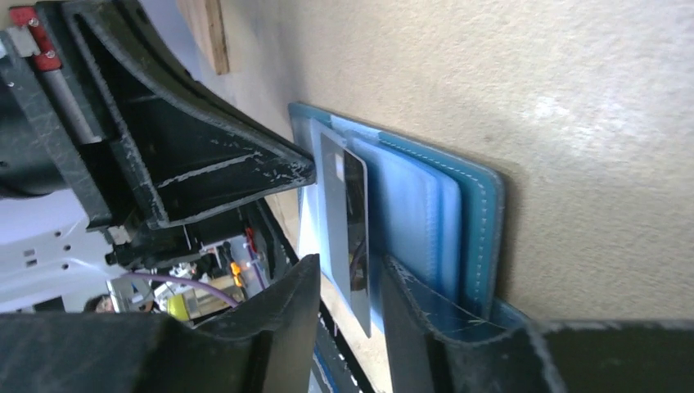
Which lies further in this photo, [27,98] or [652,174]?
[27,98]

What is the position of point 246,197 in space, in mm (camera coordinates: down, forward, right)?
(-2, 188, -57)

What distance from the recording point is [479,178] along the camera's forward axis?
91 mm

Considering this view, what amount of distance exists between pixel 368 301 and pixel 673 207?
121 mm

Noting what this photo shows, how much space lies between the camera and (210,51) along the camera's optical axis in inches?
13.68

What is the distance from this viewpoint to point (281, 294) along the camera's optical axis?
9.5cm

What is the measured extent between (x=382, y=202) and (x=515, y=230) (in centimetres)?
5.3

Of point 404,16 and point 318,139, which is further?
point 318,139

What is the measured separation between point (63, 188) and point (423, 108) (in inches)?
6.69

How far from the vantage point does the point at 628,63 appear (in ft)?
0.20

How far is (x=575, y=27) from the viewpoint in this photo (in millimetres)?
67

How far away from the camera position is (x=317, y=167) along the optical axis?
0.624ft

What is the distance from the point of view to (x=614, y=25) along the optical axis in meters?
0.06

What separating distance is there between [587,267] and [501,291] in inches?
1.16

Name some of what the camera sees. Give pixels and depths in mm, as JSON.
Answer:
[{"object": "grey card", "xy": [353, 205], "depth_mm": 148}]

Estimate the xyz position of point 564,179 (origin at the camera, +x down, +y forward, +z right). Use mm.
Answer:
(-5, 77, 46)

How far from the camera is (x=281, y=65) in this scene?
8.57 inches

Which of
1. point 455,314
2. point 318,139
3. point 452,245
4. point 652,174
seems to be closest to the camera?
point 652,174
